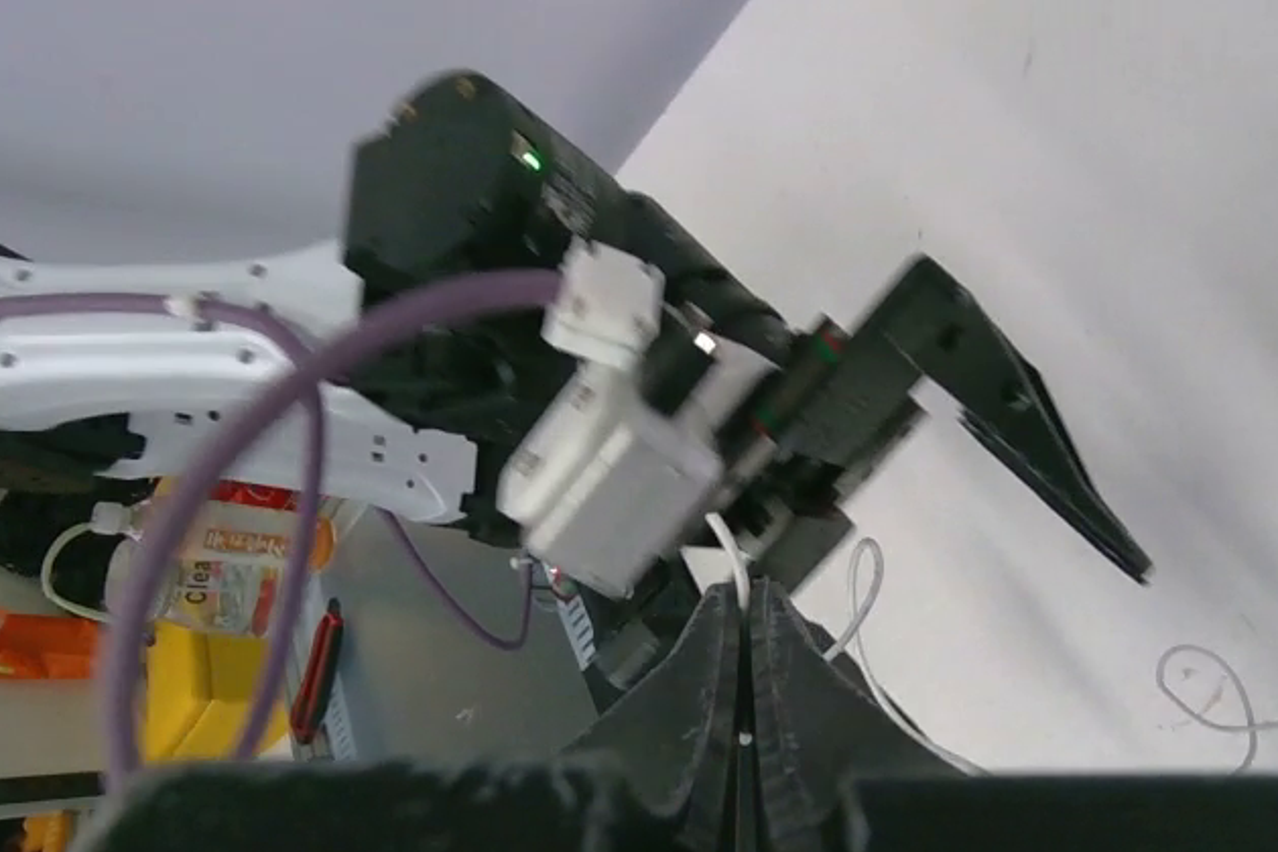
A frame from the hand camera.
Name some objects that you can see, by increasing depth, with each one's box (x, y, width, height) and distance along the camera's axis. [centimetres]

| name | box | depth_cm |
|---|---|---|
| red pen | [291, 598, 52, 146] | 94.2 |
| clear plastic bottle | [106, 500, 229, 136] | 95.7 |

